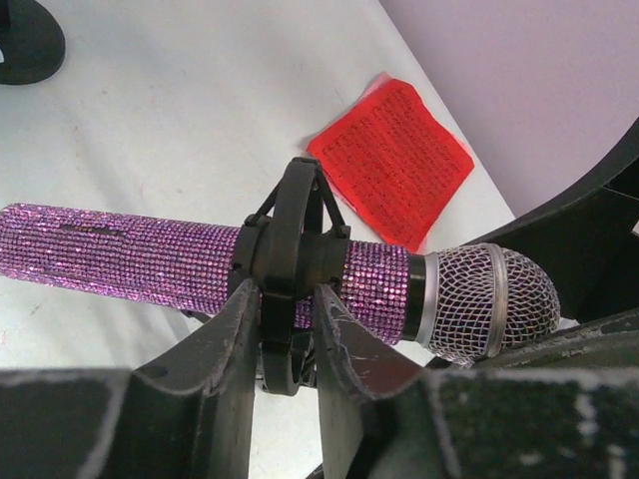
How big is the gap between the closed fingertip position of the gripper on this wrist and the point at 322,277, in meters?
0.013

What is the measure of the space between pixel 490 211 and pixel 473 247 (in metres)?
0.633

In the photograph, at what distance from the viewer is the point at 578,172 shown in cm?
73.5

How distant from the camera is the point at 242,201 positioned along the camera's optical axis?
493 millimetres

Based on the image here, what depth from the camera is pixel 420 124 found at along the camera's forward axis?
0.731 m

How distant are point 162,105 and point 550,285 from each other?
1.475ft

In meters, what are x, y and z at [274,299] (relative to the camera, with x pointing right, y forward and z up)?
(-0.014, 0.132, -0.019)

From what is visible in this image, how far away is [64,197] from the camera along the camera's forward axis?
0.388m

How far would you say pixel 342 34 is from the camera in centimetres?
71.9

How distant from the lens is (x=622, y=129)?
26.50 inches

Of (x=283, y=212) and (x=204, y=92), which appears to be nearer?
(x=283, y=212)

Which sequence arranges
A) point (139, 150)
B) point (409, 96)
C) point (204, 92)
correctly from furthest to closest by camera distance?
point (409, 96), point (204, 92), point (139, 150)

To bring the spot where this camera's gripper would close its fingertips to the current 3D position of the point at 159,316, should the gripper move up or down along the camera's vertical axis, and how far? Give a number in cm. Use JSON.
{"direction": "down", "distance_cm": 5.5}

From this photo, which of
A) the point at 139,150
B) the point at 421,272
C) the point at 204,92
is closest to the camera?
the point at 421,272

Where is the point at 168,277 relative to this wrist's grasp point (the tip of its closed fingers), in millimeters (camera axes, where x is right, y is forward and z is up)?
(-50, 19, 3)

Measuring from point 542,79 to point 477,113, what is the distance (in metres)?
0.120

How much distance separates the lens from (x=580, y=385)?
0.113ft

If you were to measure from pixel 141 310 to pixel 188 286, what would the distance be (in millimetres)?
254

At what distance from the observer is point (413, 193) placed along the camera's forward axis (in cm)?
65.8

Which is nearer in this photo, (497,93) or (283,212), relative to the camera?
(283,212)

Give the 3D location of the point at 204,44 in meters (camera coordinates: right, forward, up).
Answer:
(-0.151, 0.550, 0.255)

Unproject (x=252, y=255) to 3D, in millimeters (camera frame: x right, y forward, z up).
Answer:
(-24, 153, -6)

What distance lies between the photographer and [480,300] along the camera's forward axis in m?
0.151

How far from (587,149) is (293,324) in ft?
2.446

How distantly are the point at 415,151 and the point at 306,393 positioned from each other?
1.401 feet

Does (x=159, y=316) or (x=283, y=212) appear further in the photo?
(x=159, y=316)

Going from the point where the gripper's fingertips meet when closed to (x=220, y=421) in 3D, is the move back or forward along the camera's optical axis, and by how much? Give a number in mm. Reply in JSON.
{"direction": "back", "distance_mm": 80}
